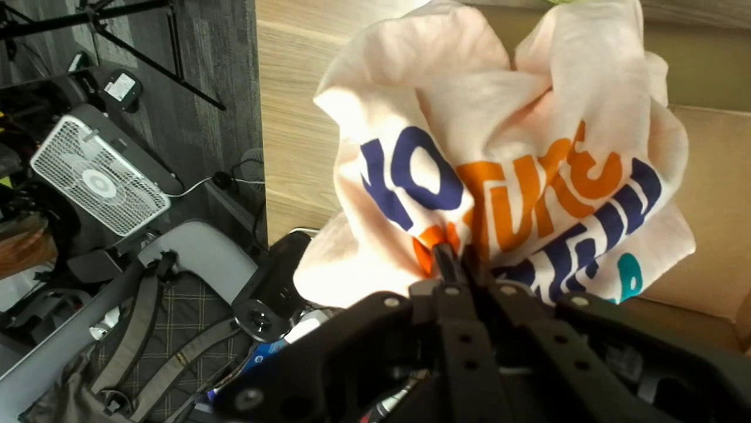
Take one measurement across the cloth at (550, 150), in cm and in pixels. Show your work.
Actual size ≈ 14.1 cm
Edges: (337, 154), (687, 148)
Apparent size = √((687 - 337)² + (154 - 148)²) = 350 px
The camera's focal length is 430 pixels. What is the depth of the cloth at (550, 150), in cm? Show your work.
Depth = focal length · actual size / apparent size = 430 · 14.1 / 350 = 17.3 cm
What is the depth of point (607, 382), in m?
0.083
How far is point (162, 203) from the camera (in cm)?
197.6
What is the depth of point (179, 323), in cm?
133.3
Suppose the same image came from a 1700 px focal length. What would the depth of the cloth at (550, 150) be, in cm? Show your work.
Depth = focal length · actual size / apparent size = 1700 · 14.1 / 350 = 68.5 cm
